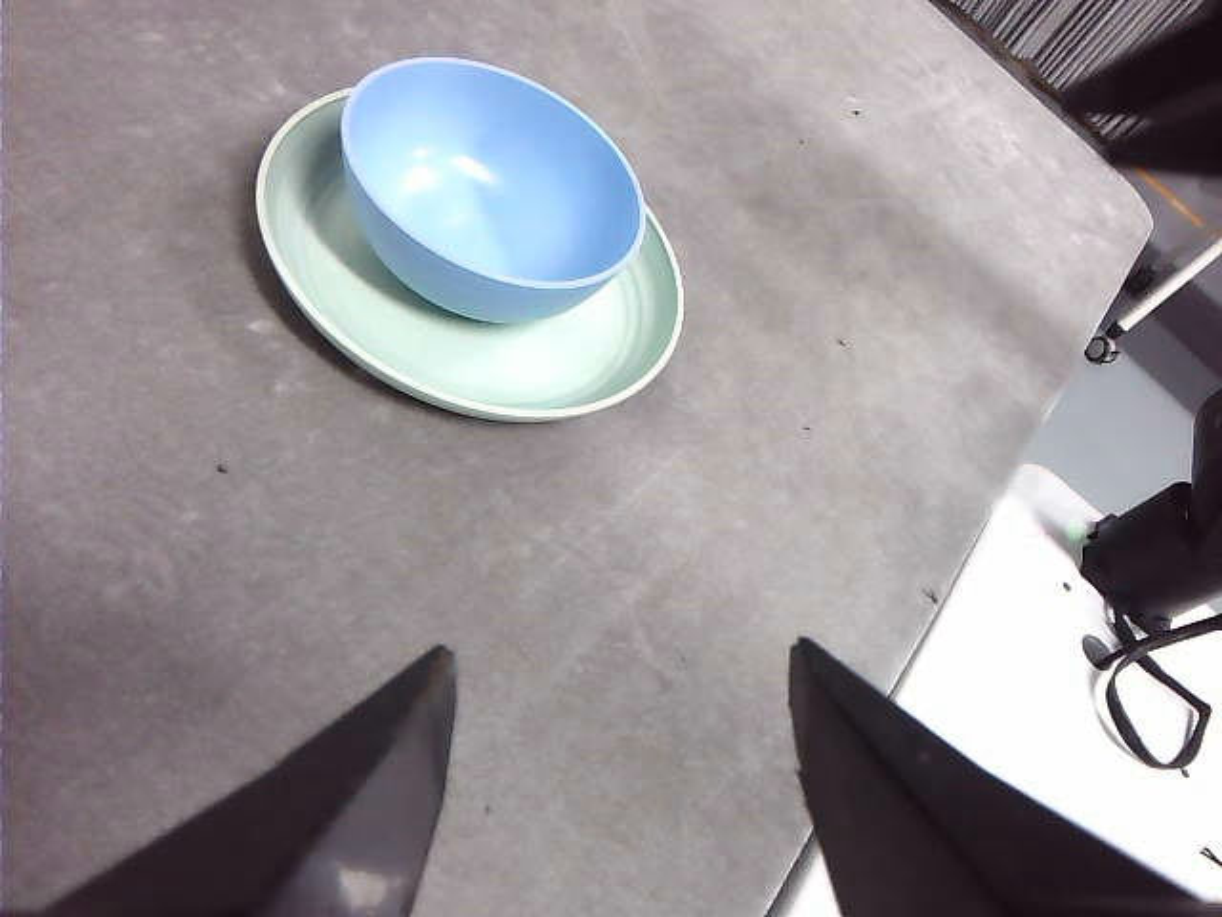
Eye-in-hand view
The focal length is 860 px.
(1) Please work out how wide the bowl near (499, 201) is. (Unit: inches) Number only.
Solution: 5.3
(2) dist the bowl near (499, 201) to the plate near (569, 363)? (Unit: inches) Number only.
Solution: 3.8
